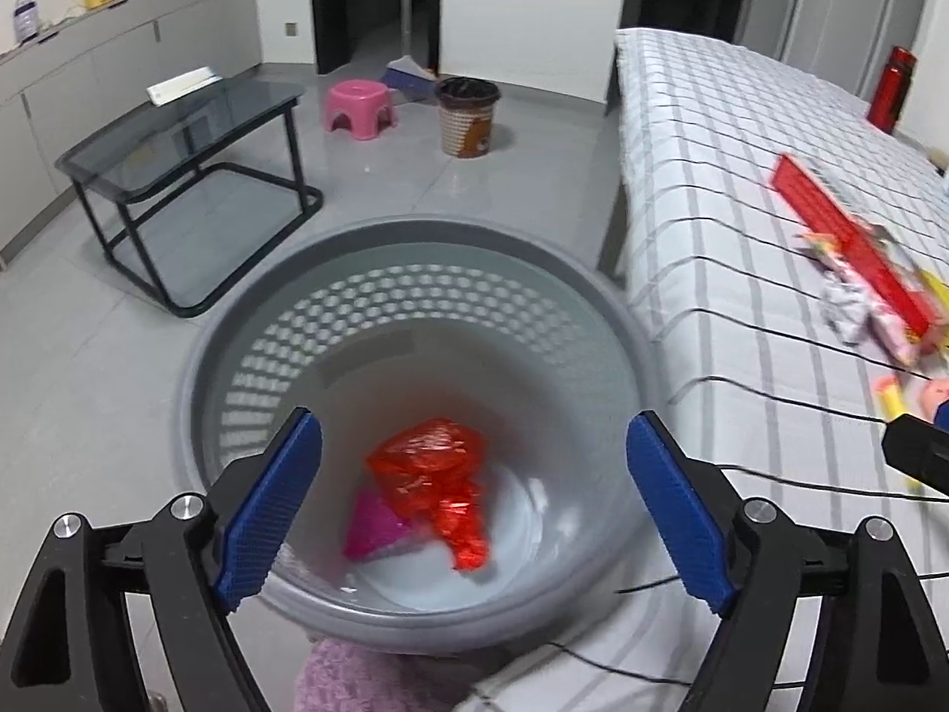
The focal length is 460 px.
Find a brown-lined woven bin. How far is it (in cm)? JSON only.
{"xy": [468, 115], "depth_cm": 167.4}
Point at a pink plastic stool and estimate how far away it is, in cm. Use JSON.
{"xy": [360, 105], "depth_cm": 180.3}
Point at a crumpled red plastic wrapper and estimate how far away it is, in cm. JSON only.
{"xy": [437, 478], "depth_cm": 36.6}
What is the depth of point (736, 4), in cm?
255.8
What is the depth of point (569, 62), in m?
2.146
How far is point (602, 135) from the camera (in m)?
2.054
